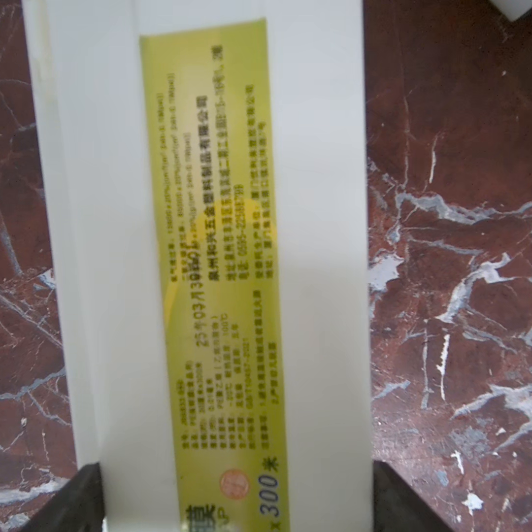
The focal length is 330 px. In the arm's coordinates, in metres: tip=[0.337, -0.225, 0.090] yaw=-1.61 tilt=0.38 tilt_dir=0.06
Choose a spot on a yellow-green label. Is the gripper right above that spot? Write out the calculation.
Yellow-green label: pixel (204, 68)
Spot straight below the gripper: (233, 481)
Error right in the picture ≈ -0.006 m
Error up in the picture ≈ 0.101 m
Picture right, in the arm's axes = (cos(yaw), sin(yaw)) = (cos(-1.61), sin(-1.61)) = (-0.039, -0.999)
Picture up, in the arm's axes = (-sin(yaw), cos(yaw)) = (0.999, -0.039)
Move = error right × picture right + error up × picture up = -0.006 × (-0.039, -0.999) + 0.101 × (0.999, -0.039) = (0.101, 0.002) m
New position = tip + move = (0.337, -0.225) + (0.101, 0.002) = (0.438, -0.223) m
Length of the move = √(0.101² + 0.002²) = 0.101 m
Lined up (within 0.02 m)? 0.101 ≥ 0.02, so no
